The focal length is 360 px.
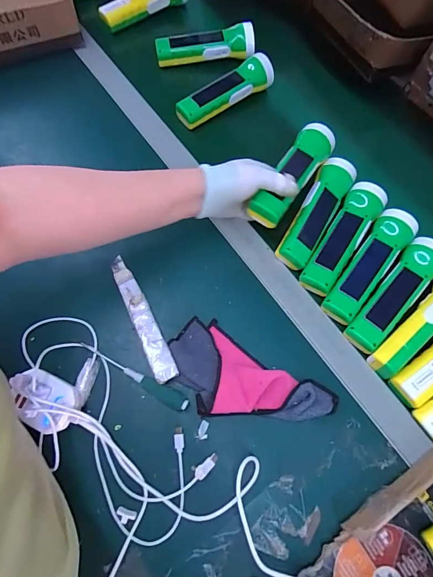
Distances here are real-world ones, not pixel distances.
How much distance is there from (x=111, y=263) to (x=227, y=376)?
21.4 cm

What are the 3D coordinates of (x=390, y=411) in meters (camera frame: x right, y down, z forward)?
(0.203, 0.143, 0.419)

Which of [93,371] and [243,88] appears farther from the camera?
[243,88]

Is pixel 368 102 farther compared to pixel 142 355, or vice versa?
pixel 368 102

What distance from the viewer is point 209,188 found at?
1.409ft

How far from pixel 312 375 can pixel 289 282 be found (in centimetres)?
12.5

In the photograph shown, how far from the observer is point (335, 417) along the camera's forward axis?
1.357ft

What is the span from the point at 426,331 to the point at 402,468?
0.155m

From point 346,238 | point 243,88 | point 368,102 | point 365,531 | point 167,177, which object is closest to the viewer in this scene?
point 365,531

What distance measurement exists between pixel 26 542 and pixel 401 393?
0.385 meters

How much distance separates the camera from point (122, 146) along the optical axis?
0.600 metres

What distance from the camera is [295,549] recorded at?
370 millimetres

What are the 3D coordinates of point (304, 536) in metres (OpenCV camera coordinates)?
(0.091, 0.254, 0.375)

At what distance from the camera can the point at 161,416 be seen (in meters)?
0.417

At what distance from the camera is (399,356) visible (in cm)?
41.3

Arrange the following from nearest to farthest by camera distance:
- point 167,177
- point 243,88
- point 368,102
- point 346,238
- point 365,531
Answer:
point 365,531, point 167,177, point 346,238, point 243,88, point 368,102

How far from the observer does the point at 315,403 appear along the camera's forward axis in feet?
1.348

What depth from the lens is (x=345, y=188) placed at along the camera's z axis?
499mm

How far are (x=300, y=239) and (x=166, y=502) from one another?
0.340 meters

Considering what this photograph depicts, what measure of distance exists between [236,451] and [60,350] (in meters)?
0.233

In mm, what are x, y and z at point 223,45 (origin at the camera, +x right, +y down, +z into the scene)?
(13, -415, 610)

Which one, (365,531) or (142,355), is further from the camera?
(142,355)

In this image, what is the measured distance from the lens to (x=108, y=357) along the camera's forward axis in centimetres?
44.0
